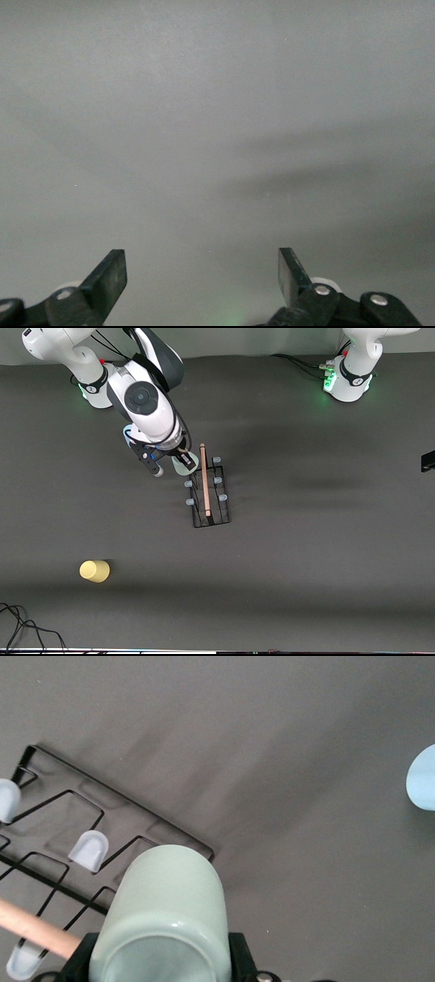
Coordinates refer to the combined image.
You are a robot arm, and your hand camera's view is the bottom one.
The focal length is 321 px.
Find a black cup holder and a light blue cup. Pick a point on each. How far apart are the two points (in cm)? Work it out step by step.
Black cup holder: pixel (115, 810), depth ≈ 34.8 cm
Light blue cup: pixel (427, 776), depth ≈ 33.2 cm
Gap across the image ≈ 33.0 cm
Depth gap = 34.8 − 33.2 = 1.6 cm
Straight-line distance = √(gap across the image² + depth gap²) = √(33.0² + 1.6²) = 33.0 cm
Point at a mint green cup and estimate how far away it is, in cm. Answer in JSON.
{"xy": [161, 938], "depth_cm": 12.0}
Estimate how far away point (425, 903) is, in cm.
39.9
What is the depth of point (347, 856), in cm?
37.7
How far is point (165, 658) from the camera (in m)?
0.311
